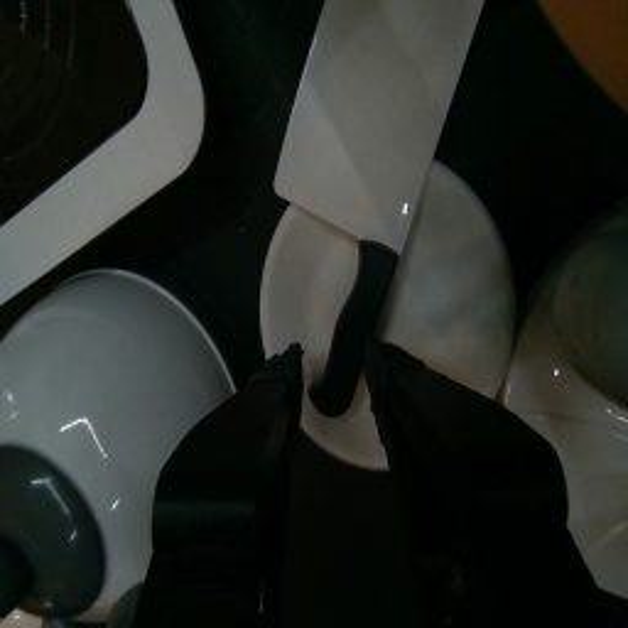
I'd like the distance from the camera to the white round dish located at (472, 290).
15.5 centimetres
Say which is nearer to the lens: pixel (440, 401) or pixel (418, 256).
Pixel (440, 401)
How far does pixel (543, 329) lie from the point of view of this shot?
15.1 centimetres
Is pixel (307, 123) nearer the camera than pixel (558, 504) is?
No
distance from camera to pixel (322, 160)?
15.7 centimetres
